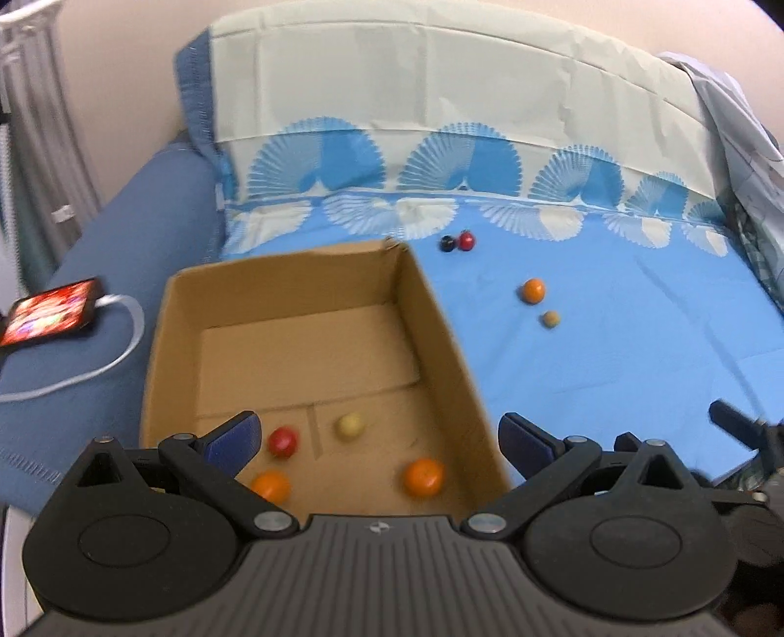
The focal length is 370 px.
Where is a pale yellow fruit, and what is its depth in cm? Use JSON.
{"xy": [349, 425], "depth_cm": 36.4}
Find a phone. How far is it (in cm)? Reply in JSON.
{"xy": [72, 297], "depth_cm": 28.6}
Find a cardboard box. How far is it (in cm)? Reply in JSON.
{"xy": [303, 339], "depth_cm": 45.0}
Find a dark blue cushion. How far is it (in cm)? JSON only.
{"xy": [161, 226], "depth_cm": 43.6}
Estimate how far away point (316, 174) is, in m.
0.663
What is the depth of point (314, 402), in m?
0.395
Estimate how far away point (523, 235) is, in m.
0.654
